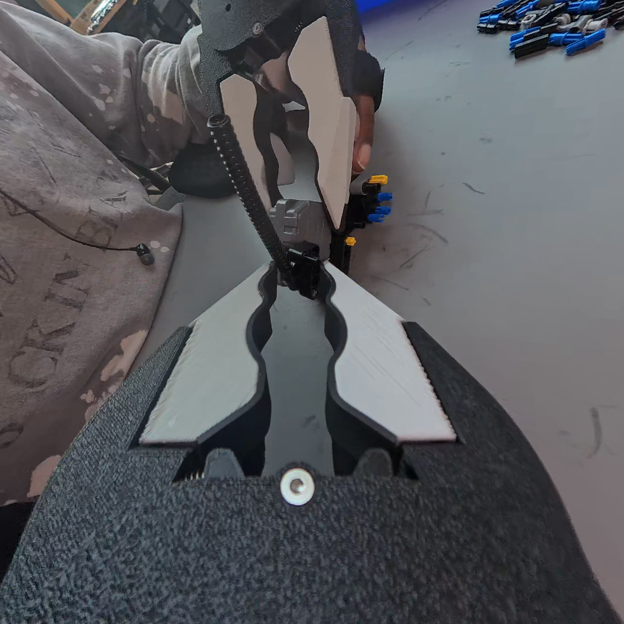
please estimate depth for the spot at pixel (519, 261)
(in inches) 5.6
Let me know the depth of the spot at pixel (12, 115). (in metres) 0.232
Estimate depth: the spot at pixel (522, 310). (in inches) 5.3
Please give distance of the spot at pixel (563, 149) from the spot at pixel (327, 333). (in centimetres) 15.4
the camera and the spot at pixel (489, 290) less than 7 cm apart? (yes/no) No
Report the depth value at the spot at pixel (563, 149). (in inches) 5.9
